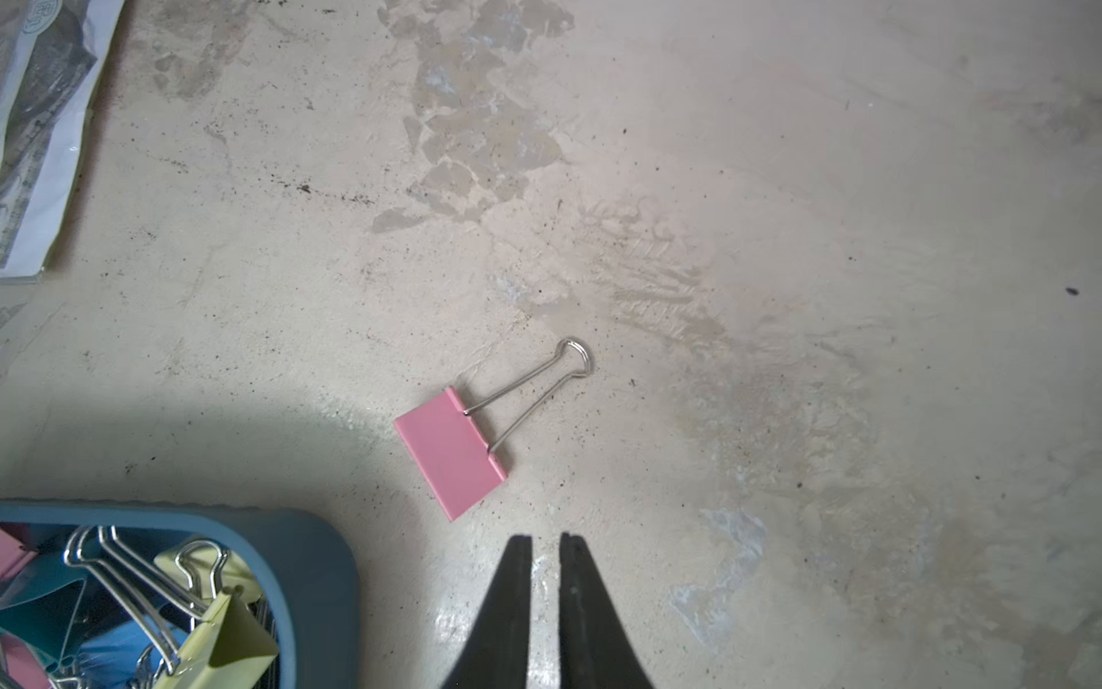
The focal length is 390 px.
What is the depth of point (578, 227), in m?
0.21
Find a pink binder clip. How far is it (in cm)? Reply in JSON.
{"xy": [449, 448], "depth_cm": 18.2}
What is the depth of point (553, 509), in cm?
18.9
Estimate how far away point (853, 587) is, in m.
0.17
